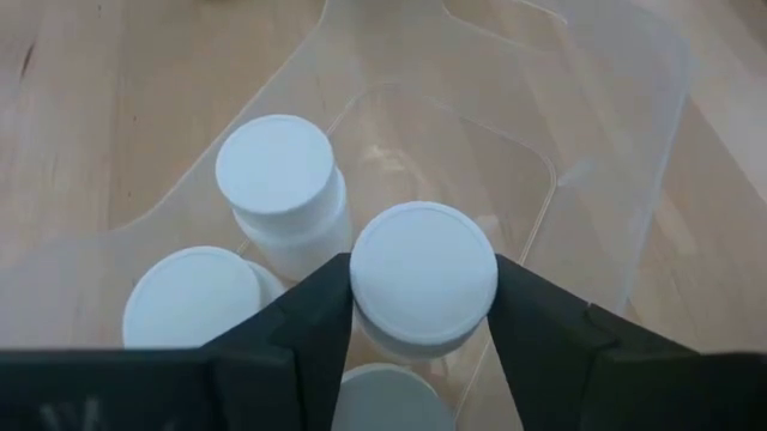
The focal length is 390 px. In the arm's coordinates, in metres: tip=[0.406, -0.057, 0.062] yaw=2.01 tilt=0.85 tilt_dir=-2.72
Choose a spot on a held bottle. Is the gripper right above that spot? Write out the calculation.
Held bottle: at (422, 279)
Going straight down, the gripper lands at: (421, 281)
Error right in the image ≈ -0.001 m
Error up in the image ≈ -0.005 m
Image right, in the arm's axes = (cos(yaw), sin(yaw)) = (cos(2.01), sin(2.01)) = (-0.425, 0.905)
Image up, in the arm's axes = (-sin(yaw), cos(yaw)) = (-0.905, -0.425)
Move = error right · image right + error up · image up = -0.001 · (-0.425, 0.905) + (-0.005) · (-0.905, -0.425) = (0.005, 0.001) m
Target = tip + move = (0.406, -0.057) + (0.005, 0.001) = (0.411, -0.056) m
Distance to move = √(0.005² + 0.001²) = 0.005 m
Lined up (within 0.02 m)? 0.005 < 0.02, so yes
